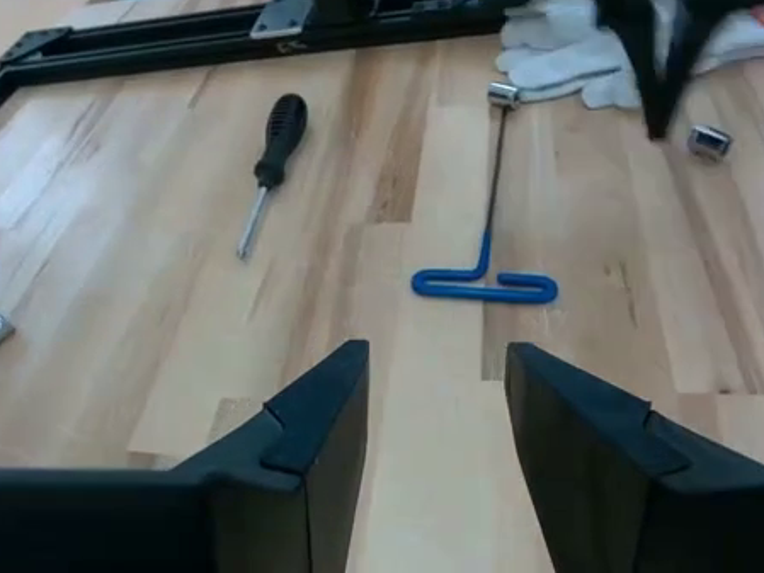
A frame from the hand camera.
(1) In which lateral direction, left or right, does the screwdriver sit relative to the gripper? Tell me briefly.
Solution: From what I can see, left.
(2) In which lateral direction, left or right, does the key sit relative to the gripper? Tell me briefly.
Solution: From what I can see, right.
(3) In which lateral direction, left or right, does the white glove sit relative to the gripper? Tell me briefly.
Solution: From what I can see, right.
(4) Compute the distance along the gripper's forward axis from the finger tips to the screwdriver. Roughly is fine. Tell me briefly.
Solution: Roughly 30 cm ahead of the tips.
